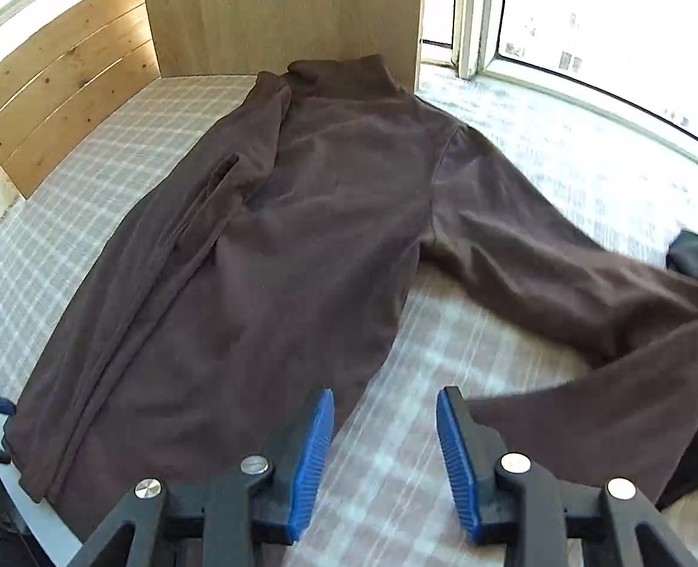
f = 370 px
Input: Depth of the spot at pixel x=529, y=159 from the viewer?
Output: Approx. 32.1 cm.
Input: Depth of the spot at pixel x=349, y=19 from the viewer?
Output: Approx. 38.1 cm.
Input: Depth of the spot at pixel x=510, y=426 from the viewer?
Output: Approx. 19.0 cm.
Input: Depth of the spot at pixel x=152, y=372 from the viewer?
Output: Approx. 23.6 cm.
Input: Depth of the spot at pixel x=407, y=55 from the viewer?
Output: Approx. 39.5 cm.
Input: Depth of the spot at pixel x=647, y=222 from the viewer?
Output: Approx. 26.2 cm.
